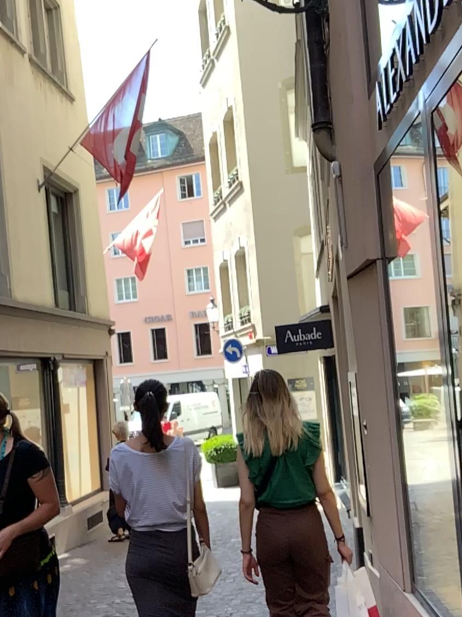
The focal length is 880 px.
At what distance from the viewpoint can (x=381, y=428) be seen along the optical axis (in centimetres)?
456

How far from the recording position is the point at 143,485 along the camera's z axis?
393cm

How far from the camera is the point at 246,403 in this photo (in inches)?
163

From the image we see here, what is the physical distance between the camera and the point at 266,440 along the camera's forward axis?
4.03m

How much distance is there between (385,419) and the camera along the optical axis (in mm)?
4543

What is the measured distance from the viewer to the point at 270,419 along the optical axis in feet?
13.2

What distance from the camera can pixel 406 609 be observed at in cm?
436

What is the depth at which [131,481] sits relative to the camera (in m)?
3.95

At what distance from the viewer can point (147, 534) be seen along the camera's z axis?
391cm
